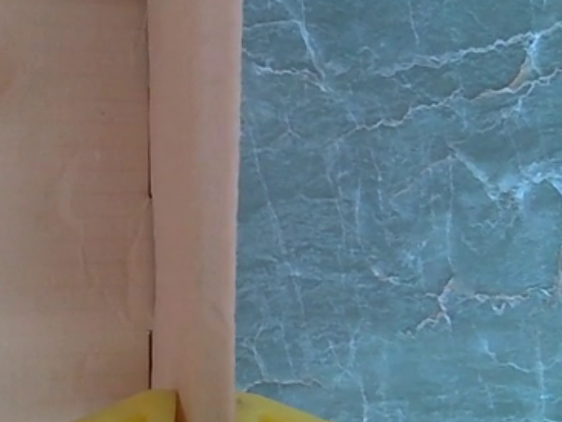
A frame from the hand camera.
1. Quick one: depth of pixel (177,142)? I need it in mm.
That's 81 mm.
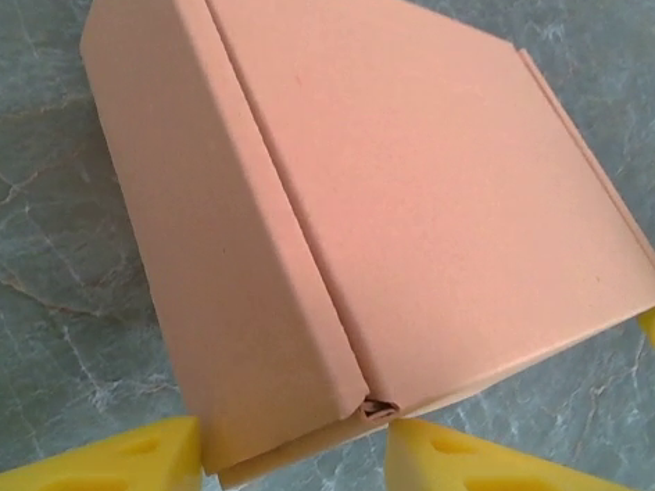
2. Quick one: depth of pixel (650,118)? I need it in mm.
That's 376 mm.
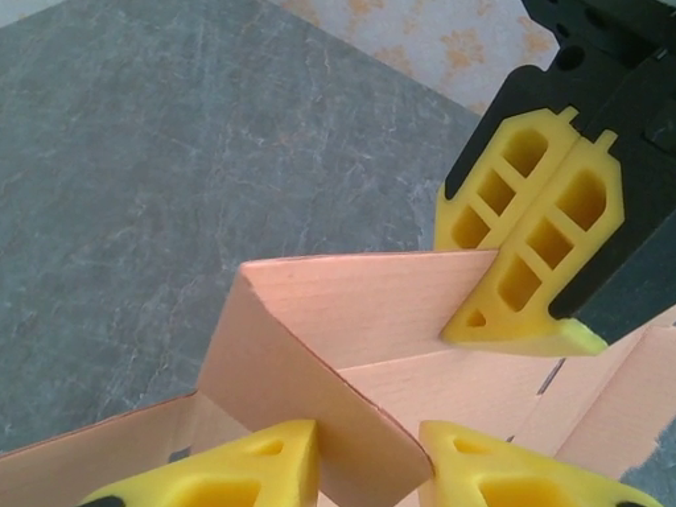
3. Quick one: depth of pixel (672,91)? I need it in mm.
That's 94 mm.
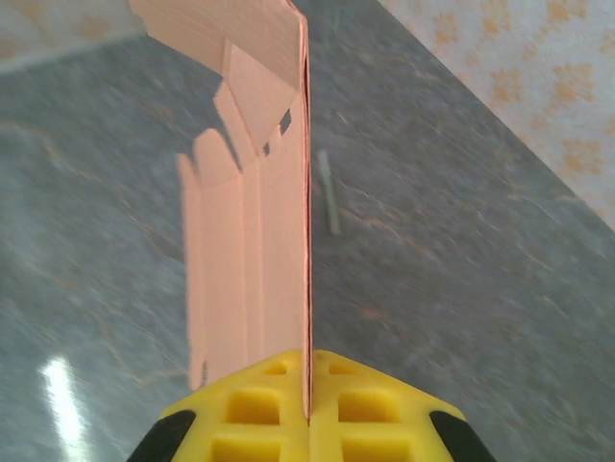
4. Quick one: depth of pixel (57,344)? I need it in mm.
That's 365 mm.
